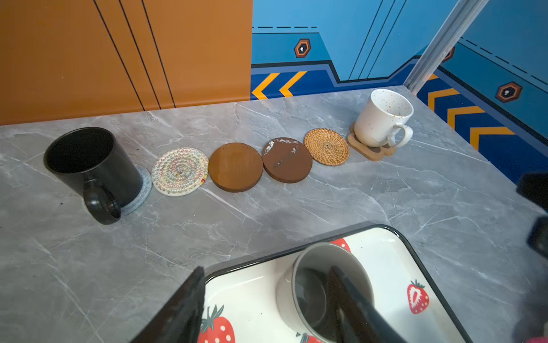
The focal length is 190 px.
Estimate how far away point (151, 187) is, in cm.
34.9
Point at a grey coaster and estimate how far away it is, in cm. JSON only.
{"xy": [145, 185], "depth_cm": 34.6}
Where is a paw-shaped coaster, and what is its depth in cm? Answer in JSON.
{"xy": [367, 150], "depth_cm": 45.3}
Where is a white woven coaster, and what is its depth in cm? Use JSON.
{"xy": [180, 172], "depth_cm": 36.8}
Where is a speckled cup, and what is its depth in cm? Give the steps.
Location: (383, 119)
Endpoints: (382, 146), (385, 89)
Span in pixels = √((385 − 382)² + (146 − 89)²) = 57 px
Physical span ≈ 12.1 cm
Distance = focal length × physical span / span in pixels = 190 × 12.1 / 57 = 40.3 cm
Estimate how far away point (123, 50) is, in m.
0.385
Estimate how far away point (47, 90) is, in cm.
39.5
